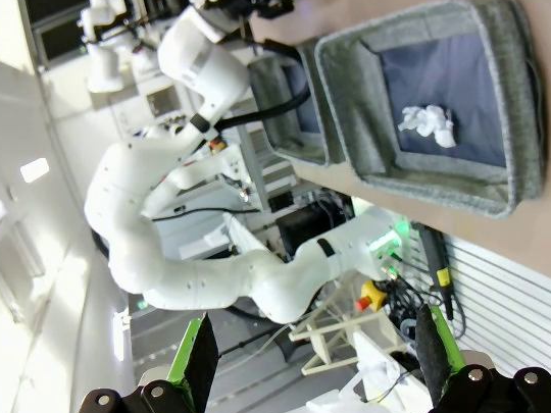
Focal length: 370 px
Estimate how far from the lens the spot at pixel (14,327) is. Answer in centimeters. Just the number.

217.6

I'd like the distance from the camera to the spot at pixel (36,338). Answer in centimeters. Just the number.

242.0

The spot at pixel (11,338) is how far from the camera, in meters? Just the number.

2.068

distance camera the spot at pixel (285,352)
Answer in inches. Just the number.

154.4

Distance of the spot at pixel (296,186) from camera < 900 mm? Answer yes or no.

no

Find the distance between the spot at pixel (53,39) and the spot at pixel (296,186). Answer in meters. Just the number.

5.714

